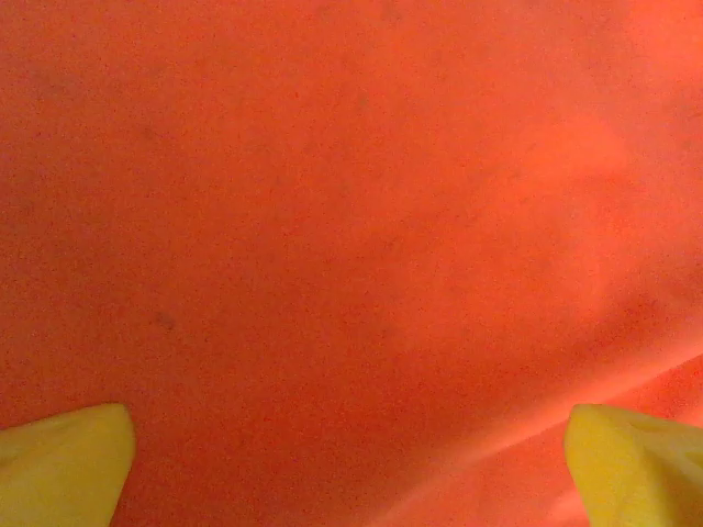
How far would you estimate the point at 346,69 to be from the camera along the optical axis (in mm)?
109

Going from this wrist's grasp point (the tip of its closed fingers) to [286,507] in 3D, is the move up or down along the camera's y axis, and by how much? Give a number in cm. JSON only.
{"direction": "down", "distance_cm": 2.7}

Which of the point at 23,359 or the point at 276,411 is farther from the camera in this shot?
the point at 276,411

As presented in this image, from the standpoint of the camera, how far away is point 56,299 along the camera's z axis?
87mm

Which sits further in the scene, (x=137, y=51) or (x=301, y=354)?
(x=301, y=354)

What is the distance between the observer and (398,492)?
0.406ft

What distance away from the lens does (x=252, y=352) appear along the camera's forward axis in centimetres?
10.9

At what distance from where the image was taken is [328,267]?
0.383 feet

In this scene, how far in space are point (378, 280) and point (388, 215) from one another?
0.061 ft

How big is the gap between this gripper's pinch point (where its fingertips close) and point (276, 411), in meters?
0.027

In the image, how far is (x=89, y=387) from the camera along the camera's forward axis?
0.091 m

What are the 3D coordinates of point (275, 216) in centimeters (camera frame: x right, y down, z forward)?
(-1.8, -1.2, 10.9)

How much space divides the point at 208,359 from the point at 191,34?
0.243 feet

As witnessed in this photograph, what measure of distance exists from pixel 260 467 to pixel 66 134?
0.087 meters

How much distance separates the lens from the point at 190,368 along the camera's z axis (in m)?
0.102

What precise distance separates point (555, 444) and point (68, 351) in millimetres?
148

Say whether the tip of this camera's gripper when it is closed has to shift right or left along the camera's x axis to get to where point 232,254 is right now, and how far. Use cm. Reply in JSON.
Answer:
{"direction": "left", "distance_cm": 2.8}

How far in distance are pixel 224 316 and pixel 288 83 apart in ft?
0.193

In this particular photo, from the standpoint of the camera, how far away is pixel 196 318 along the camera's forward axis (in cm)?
10.2

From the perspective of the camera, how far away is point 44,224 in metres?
0.085

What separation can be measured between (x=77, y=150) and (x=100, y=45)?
22mm

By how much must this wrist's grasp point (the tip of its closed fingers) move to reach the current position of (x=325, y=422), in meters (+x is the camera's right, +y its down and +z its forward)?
(-0.006, 0.007, 0.024)

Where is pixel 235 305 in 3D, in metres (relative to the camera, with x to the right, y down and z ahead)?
(-0.027, 0.010, 0.106)

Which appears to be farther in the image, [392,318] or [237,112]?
[392,318]

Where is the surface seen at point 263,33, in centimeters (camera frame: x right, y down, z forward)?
(-1.9, -5.4, 10.0)
